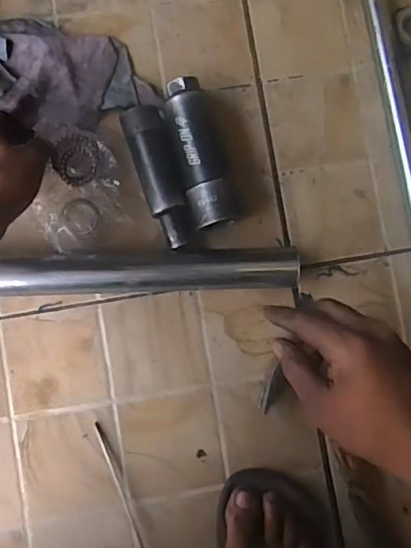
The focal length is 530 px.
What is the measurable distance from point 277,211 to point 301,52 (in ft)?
0.575

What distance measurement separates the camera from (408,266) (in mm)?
545

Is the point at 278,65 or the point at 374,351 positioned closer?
the point at 374,351

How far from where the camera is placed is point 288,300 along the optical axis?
1.765ft

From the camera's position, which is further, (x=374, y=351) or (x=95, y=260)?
(x=95, y=260)

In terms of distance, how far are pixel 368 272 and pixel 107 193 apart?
0.278m

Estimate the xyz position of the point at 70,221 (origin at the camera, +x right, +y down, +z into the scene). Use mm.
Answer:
(-133, -51, 516)

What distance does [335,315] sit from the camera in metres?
0.382

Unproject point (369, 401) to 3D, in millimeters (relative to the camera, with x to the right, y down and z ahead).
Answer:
(103, 80, 335)

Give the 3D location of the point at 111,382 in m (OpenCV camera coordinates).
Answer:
(-0.094, 0.109, 0.532)

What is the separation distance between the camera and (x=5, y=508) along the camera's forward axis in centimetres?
51.8

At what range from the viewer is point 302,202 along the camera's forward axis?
21.75 inches

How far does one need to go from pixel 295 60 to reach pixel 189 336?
12.38 inches

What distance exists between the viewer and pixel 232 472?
53.5cm

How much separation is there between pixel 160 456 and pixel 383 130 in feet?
1.336

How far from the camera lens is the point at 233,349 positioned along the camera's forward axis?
540mm

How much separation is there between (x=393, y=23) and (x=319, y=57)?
83 mm

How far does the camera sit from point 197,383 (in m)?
0.533

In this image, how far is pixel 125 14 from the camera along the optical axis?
0.550 meters

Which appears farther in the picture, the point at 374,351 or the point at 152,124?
the point at 152,124

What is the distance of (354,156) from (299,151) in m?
0.060
